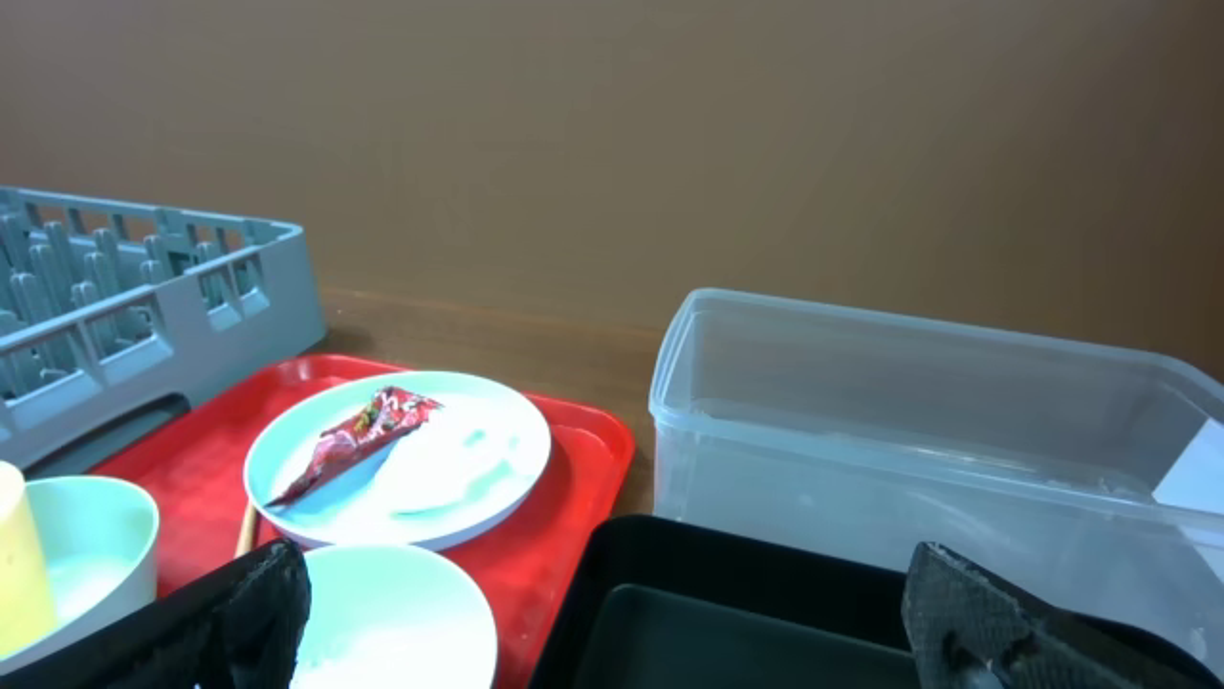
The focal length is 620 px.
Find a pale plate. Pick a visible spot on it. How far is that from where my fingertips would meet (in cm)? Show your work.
Where the fingertips would meet: pixel (604, 571), depth ~ 9.5 cm
Pale plate: pixel (461, 471), depth ~ 39.4 cm
Forward = object depth - fingertip depth = 39.4 - 9.5 = 29.9 cm
Right of the fingertips ~ -9.1 cm
Down from the fingertips ~ 4.6 cm
Distance = sqrt(forward**2 + right**2 + down**2) = sqrt(29.9**2 + (-9.1)**2 + 4.6**2) = 31.6 cm
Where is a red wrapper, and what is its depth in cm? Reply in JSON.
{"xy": [396, 410], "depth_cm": 43.8}
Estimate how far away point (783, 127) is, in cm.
53.7
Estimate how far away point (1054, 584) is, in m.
0.279
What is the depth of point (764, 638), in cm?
30.1
